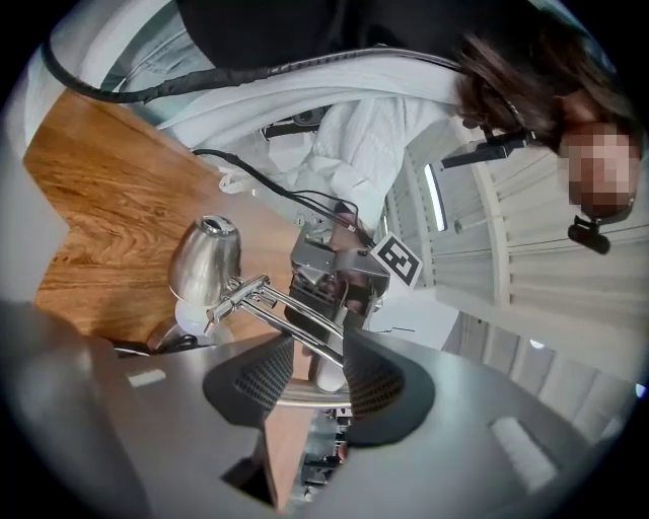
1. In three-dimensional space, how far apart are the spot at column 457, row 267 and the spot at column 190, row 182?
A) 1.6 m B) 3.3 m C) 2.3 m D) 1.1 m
B)
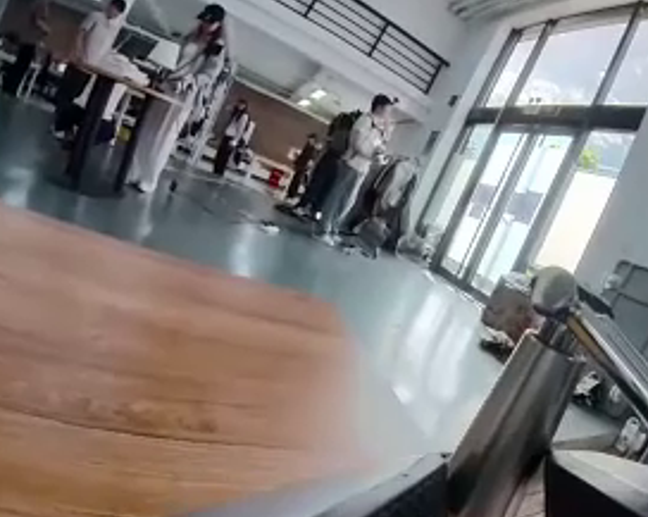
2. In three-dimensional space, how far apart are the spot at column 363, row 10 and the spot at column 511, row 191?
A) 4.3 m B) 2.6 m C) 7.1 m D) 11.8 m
A)
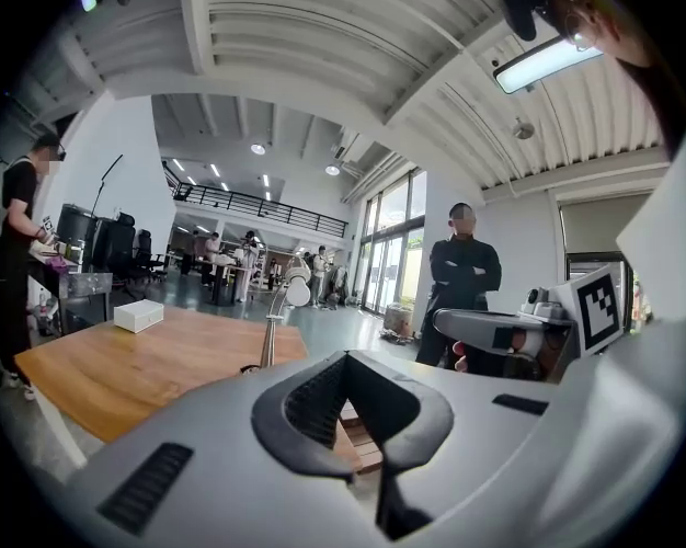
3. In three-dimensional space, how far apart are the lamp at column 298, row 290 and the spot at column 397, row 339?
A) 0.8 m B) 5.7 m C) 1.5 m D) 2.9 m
D)
